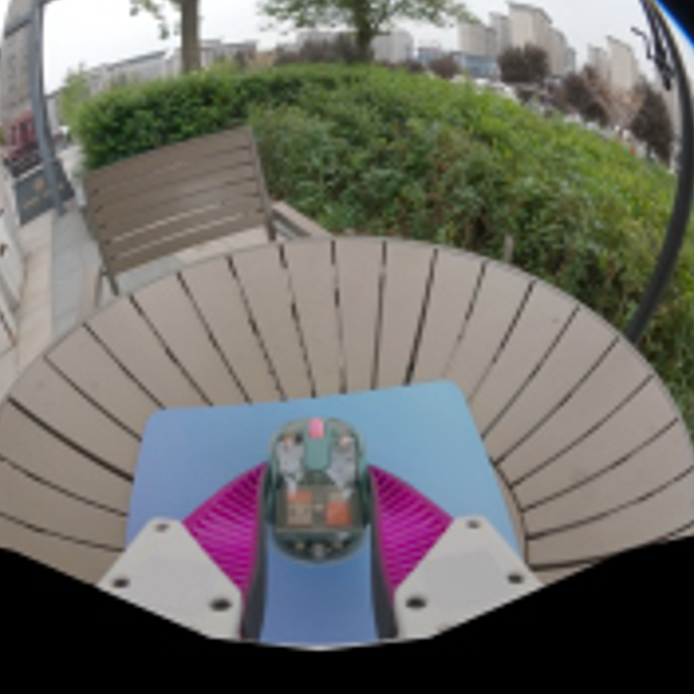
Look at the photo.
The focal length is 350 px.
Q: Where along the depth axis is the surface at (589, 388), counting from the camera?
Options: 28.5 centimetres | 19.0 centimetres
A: 28.5 centimetres
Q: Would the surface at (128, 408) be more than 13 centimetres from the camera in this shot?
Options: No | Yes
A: Yes
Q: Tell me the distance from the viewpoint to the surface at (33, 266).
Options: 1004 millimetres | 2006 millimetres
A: 2006 millimetres
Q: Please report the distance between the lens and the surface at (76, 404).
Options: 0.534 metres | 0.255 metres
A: 0.255 metres
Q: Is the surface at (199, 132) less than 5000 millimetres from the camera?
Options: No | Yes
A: Yes
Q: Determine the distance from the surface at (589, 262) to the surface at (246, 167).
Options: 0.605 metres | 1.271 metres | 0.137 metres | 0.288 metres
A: 1.271 metres
